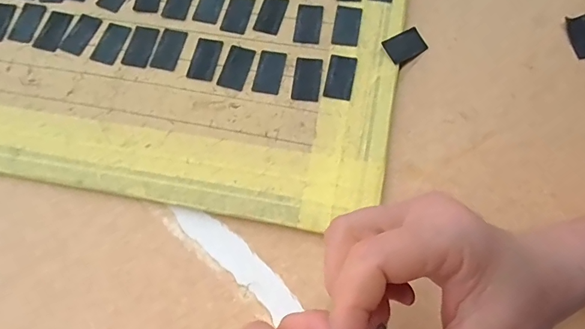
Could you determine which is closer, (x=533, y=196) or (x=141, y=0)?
(x=533, y=196)

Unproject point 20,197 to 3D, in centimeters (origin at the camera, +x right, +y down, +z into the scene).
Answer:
(-22.1, 2.7, 34.5)

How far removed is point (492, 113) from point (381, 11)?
134mm

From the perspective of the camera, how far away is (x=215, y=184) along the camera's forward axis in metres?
0.337

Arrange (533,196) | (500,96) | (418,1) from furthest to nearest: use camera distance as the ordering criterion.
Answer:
1. (418,1)
2. (500,96)
3. (533,196)

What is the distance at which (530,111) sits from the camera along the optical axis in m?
0.353

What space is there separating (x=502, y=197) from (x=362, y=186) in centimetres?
10.9

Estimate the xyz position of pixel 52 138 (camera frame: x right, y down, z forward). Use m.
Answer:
(-0.203, -0.022, 0.359)

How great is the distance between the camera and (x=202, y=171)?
1.119ft

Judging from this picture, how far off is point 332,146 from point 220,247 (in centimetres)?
11.9

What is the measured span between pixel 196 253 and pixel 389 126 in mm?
185

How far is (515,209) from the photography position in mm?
323

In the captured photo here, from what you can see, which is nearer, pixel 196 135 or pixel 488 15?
pixel 196 135

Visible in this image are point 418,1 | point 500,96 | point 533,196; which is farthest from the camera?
point 418,1

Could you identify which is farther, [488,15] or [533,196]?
[488,15]

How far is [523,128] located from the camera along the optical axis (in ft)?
1.147

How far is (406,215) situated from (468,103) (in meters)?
0.207

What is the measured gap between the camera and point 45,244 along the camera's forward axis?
335mm

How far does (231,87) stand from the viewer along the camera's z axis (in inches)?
14.50

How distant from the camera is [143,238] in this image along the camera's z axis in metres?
0.334

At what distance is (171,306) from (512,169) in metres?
0.286

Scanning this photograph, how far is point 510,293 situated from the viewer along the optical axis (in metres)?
0.187

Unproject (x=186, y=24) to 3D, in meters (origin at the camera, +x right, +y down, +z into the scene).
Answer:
(-0.098, -0.129, 0.392)
